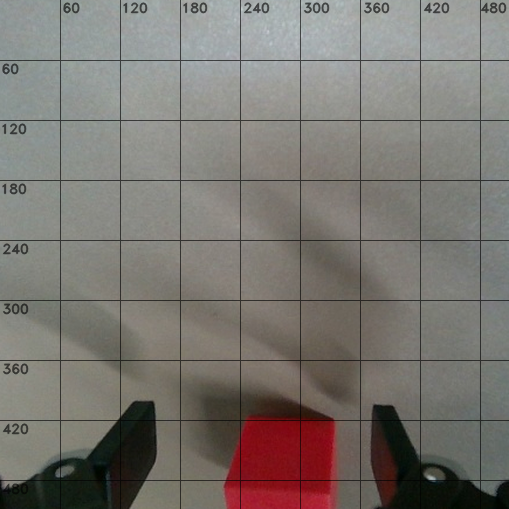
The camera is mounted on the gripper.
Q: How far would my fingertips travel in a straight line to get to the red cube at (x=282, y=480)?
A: 1.2 in
